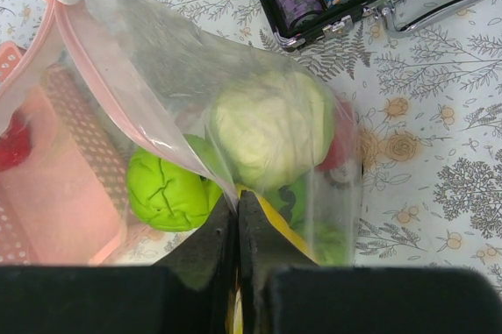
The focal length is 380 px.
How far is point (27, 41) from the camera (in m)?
0.561
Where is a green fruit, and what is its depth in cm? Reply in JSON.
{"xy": [168, 191], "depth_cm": 22.8}
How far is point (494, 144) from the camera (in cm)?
33.9
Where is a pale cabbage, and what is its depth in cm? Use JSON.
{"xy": [270, 126], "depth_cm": 24.0}
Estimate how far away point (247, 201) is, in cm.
13.1
